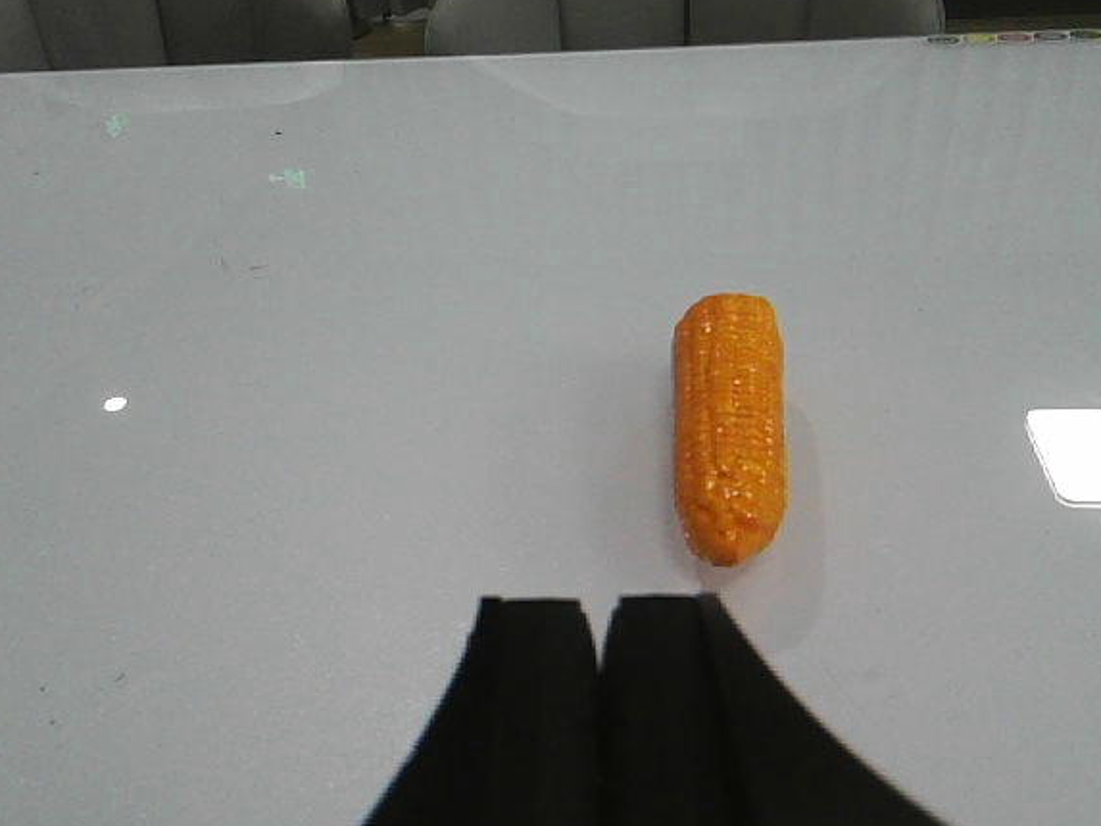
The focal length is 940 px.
Question: Give your best guess for how wide the corn is. Answer in a sentence.
Answer: It's about 0.038 meters across.

Question: How far does the camera sit from the corn? Tell me briefly.
Answer: 0.313 meters.

